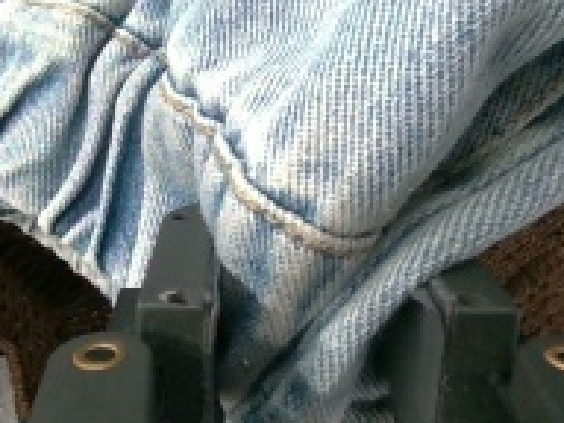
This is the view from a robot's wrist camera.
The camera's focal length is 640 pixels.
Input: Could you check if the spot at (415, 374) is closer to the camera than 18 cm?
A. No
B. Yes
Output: B
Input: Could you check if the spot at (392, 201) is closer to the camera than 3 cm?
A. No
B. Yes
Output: A
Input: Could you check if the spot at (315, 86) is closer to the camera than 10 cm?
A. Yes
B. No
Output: A
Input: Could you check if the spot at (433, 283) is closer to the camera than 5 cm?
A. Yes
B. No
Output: B
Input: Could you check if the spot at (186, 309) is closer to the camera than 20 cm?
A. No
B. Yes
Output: B
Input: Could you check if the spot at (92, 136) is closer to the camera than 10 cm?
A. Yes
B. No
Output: B
